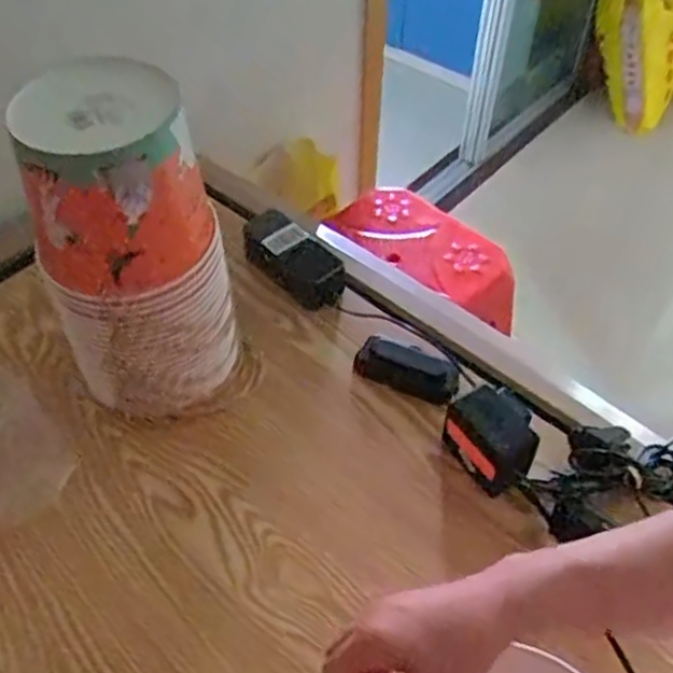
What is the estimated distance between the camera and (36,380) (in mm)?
741

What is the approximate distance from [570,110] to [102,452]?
6.918 ft

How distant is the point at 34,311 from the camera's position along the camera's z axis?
2.719 ft

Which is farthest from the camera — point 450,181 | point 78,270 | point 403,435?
point 450,181

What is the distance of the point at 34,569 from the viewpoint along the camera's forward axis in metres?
0.626

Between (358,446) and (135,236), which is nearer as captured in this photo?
(135,236)

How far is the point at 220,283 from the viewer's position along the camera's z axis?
69.4 centimetres

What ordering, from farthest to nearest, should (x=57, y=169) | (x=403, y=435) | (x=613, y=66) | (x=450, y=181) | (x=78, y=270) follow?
1. (x=450, y=181)
2. (x=613, y=66)
3. (x=403, y=435)
4. (x=78, y=270)
5. (x=57, y=169)

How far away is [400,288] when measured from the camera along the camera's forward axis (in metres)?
0.852

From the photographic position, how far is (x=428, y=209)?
1.168m

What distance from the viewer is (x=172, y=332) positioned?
659 millimetres

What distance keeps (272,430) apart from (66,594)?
243mm

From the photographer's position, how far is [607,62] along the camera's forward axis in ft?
7.010

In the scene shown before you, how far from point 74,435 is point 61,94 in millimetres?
321

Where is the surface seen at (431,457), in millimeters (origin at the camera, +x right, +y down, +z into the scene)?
(91, 116, 706)

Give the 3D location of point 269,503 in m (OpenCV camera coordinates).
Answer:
(-0.062, 0.156, 0.681)

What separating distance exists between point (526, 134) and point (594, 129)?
28.1cm

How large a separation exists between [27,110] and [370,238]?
26.88 inches

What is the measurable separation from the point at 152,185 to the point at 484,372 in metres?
0.397

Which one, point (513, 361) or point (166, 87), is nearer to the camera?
point (166, 87)

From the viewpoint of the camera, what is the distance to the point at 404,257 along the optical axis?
1.139 m

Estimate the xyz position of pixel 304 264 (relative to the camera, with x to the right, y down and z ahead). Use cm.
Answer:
(-3.6, -8.1, 82.0)

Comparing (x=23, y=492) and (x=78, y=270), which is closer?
(x=78, y=270)
